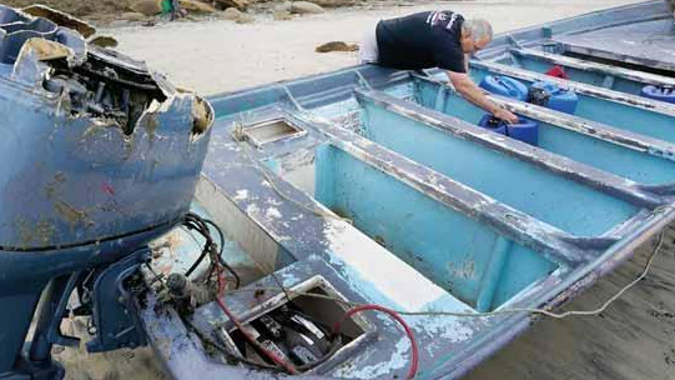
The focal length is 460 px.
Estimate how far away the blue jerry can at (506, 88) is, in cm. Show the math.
Opposite edges: (480, 80), (528, 93)
Actual size ≈ 37.3 cm
Size in the image = √((528 − 480)² + (93 − 80)²) = 50 px
Distance = focal length × actual size / size in the image = 460 × 37.3 / 50 = 343.2 cm
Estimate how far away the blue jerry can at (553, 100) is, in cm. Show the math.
Opposite edges: (528, 89), (577, 103)
Actual size ≈ 37.4 cm
Size in the image = √((577 − 528)² + (103 − 89)²) = 51 px
Distance = focal length × actual size / size in the image = 460 × 37.4 / 51 = 337.3 cm
